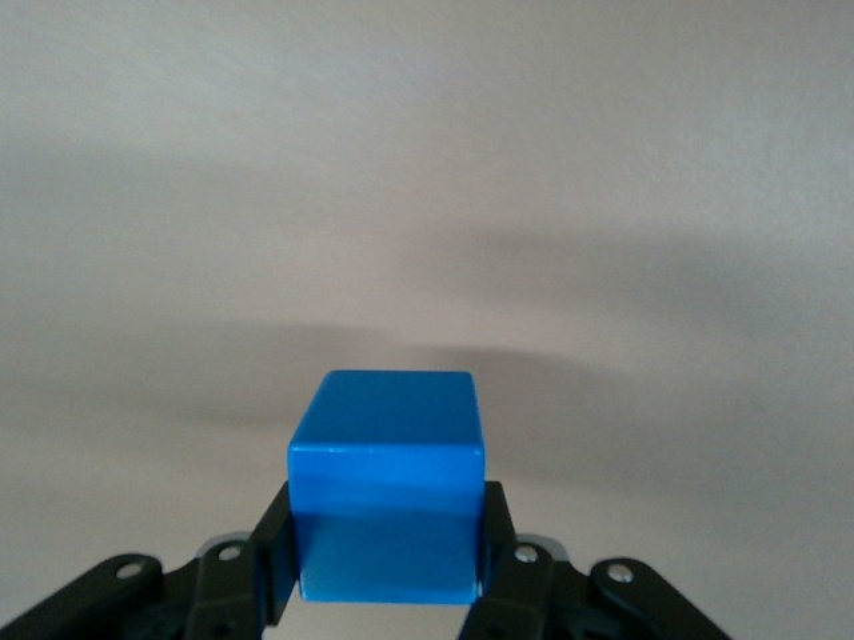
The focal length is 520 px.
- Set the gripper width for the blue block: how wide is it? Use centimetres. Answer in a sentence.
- A gripper closing on the blue block needs an opening of about 4.8 cm.
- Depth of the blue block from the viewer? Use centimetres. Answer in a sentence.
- The camera sees the blue block at a depth of 12.7 cm.
